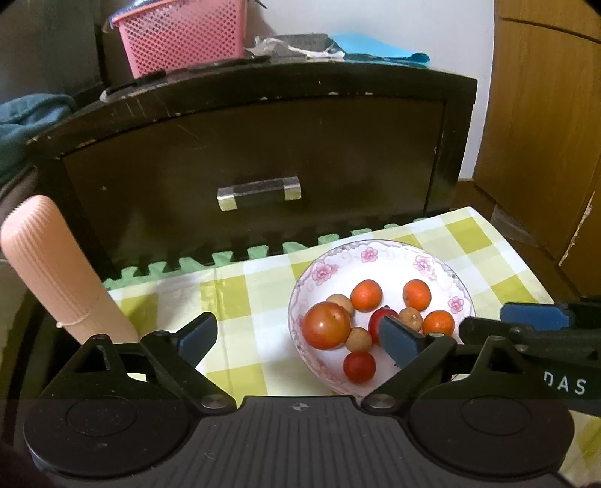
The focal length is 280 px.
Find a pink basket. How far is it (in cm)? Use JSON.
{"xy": [184, 33], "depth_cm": 33.2}
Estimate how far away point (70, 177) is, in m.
0.239
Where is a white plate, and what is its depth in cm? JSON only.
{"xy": [375, 249], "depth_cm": 31.1}
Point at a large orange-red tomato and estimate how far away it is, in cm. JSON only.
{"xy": [326, 326], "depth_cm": 22.5}
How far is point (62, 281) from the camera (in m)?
0.153
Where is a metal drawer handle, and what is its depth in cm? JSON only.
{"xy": [259, 193], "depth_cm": 29.4}
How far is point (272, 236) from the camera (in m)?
0.358
